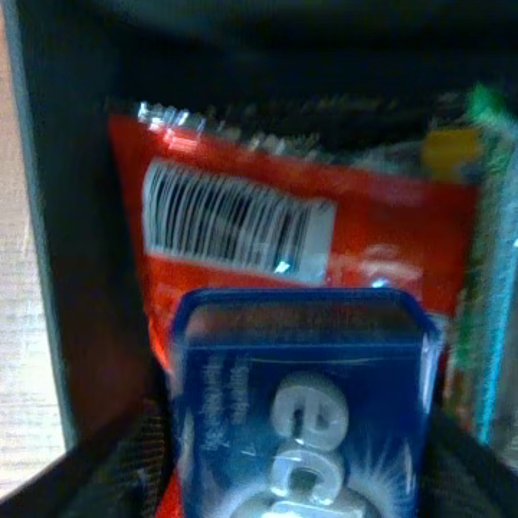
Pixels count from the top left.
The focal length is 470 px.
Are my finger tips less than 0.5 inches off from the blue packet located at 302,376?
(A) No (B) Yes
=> A
